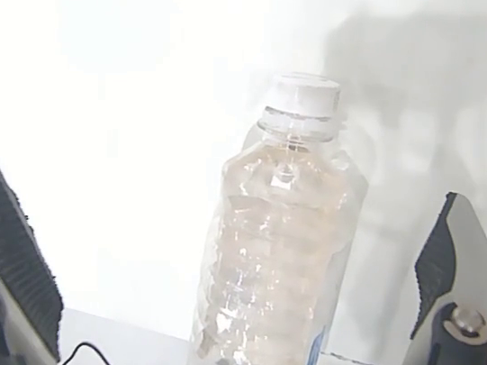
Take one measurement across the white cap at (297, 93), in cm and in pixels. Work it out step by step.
Real span ≈ 2.6 cm
Opposite edges: (270, 89), (337, 101)
Span in pixels = √((337 - 270)² + (101 - 89)²) = 68 px
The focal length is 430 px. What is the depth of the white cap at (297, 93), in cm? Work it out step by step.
Distance = focal length × real span / span in pixels = 430 × 2.6 / 68 = 16.4 cm
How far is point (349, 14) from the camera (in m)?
0.186
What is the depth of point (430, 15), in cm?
17.8
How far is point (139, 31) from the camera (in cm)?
21.1
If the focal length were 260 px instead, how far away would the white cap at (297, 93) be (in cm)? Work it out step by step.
Distance = focal length × real span / span in pixels = 260 × 2.6 / 68 = 9.9 cm
